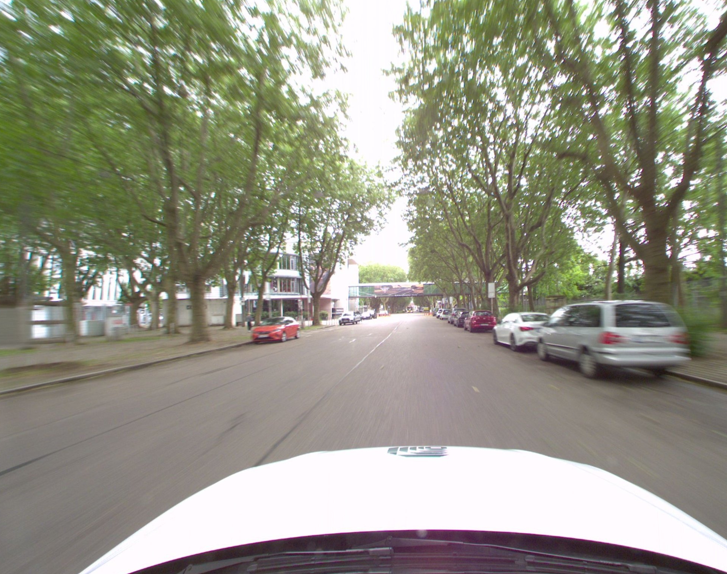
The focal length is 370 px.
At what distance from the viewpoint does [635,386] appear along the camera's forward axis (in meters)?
6.40

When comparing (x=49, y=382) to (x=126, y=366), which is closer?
(x=49, y=382)

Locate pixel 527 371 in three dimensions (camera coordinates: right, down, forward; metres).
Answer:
(4.06, 2.04, 8.43)

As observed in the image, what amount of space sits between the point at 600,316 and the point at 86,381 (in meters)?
13.1

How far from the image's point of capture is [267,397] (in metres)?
6.87

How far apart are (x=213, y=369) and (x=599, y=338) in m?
10.1

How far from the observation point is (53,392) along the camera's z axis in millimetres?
9182

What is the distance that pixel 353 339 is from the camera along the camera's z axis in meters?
20.2

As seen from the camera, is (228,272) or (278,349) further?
(228,272)

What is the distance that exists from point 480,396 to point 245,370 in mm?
6836

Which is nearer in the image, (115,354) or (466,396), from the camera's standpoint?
(466,396)

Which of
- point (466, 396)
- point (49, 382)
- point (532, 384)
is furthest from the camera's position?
point (49, 382)

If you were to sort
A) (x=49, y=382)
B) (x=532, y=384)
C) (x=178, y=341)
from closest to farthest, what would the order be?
1. (x=532, y=384)
2. (x=49, y=382)
3. (x=178, y=341)

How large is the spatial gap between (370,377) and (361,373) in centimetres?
66

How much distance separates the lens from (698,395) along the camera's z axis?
219 inches

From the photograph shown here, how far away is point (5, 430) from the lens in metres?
5.90

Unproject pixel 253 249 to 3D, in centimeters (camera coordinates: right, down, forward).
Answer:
(-1298, -439, 4732)

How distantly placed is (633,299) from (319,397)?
24.3 feet

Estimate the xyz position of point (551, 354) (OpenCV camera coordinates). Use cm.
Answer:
(536, 190, 969)

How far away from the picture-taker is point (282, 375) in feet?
30.6

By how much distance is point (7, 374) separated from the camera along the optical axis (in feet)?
37.1

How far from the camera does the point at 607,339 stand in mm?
6691

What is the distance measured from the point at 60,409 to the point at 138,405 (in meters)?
1.47
